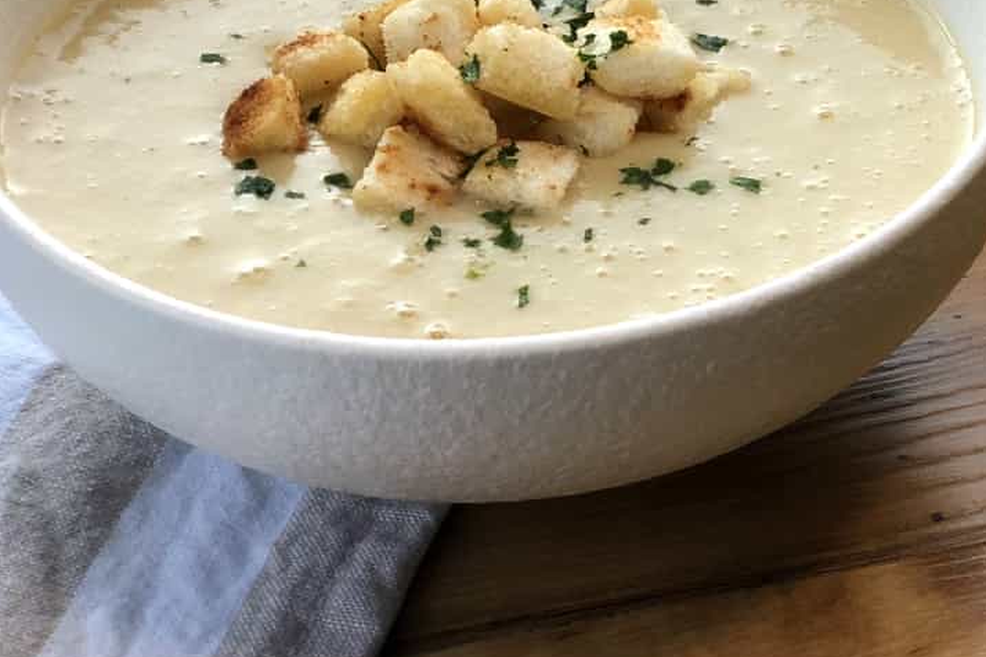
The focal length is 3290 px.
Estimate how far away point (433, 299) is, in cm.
50.7
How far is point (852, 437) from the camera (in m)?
0.54
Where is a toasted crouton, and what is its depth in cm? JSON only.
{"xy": [523, 176], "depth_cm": 52.0}
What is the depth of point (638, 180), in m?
0.53
